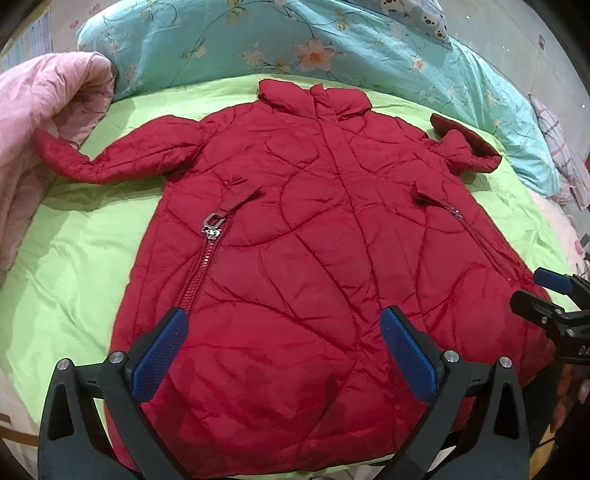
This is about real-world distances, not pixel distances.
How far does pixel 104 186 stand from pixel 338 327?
0.41 metres

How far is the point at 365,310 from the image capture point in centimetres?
18.9

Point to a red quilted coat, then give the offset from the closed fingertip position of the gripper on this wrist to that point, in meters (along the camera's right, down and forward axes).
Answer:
[313, 240], offset (0.030, -0.036, 0.094)

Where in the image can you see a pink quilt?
[37,122]

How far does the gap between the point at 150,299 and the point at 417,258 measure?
0.26 metres

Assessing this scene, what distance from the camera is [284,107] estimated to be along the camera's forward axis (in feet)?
1.31

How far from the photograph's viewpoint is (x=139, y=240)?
240 millimetres

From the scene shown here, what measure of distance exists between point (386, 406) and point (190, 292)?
196 mm

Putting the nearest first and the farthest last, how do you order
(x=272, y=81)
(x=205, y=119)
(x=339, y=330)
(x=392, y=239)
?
(x=339, y=330) → (x=392, y=239) → (x=205, y=119) → (x=272, y=81)

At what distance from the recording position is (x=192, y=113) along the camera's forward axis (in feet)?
1.35

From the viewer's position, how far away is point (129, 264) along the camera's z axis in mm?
220

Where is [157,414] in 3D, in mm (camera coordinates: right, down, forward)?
(-94, 129, 113)

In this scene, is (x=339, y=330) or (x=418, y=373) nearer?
(x=418, y=373)

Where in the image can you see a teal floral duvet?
(295,41)

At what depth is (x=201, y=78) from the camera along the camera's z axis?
0.45m

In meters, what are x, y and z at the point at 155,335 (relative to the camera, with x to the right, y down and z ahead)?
(-0.054, 0.039, 0.078)

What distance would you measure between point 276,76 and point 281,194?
0.42 meters

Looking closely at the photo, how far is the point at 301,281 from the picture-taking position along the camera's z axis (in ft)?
0.65

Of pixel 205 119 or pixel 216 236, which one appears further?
pixel 205 119

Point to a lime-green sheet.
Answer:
(74, 266)

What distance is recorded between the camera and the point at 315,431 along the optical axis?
5.07 inches
